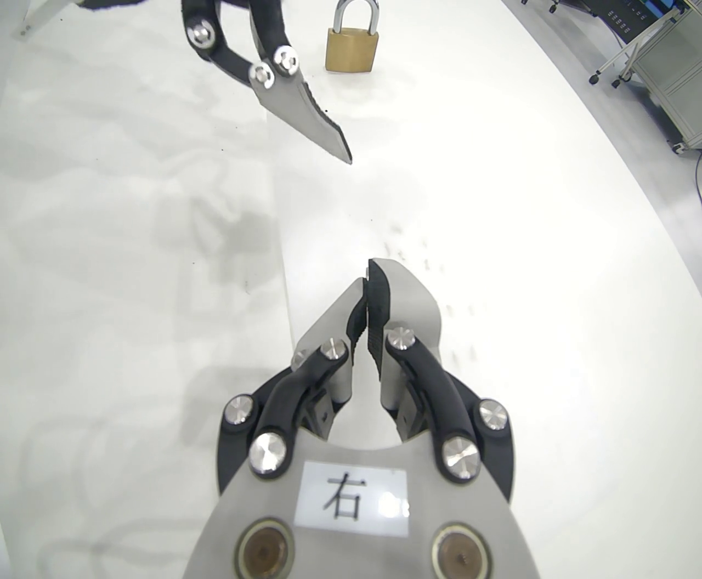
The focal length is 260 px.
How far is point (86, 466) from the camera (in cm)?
11.8
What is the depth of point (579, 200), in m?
0.249
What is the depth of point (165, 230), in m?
0.165
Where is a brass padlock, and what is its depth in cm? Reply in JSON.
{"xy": [352, 41], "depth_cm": 22.2}
